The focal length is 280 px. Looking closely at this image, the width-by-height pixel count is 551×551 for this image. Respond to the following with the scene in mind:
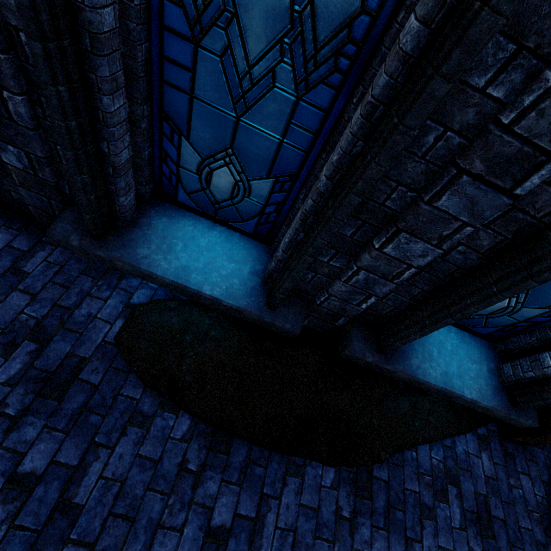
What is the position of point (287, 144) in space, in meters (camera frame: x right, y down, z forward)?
(0.09, -1.00, 2.09)

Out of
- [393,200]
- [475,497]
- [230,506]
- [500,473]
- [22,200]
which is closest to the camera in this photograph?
[393,200]

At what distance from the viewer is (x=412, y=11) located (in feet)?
4.35

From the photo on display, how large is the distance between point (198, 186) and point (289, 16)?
1471 millimetres

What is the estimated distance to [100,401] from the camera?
239 cm

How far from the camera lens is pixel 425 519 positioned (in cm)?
278

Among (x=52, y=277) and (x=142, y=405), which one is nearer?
(x=142, y=405)

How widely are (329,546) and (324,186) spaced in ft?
9.87

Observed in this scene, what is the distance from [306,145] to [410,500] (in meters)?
3.55

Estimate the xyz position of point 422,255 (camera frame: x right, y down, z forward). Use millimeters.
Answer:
(1069, -147, 2006)

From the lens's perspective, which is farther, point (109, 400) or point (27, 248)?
point (27, 248)

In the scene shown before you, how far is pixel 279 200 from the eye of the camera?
2506 millimetres

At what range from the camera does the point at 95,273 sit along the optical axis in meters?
2.95

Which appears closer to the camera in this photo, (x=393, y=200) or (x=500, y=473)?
(x=393, y=200)

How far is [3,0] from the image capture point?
1.44m

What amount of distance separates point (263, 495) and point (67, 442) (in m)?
1.69

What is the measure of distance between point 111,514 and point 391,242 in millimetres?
2894

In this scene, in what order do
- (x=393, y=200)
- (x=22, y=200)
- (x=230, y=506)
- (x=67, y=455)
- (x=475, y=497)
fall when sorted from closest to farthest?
(x=393, y=200)
(x=67, y=455)
(x=230, y=506)
(x=22, y=200)
(x=475, y=497)

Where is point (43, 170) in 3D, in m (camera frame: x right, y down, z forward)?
(-1.91, -0.86, 2.27)

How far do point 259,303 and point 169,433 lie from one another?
140 centimetres

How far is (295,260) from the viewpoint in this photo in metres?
2.16

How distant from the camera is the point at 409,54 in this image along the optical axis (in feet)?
3.88

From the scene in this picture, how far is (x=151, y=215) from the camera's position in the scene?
275 cm
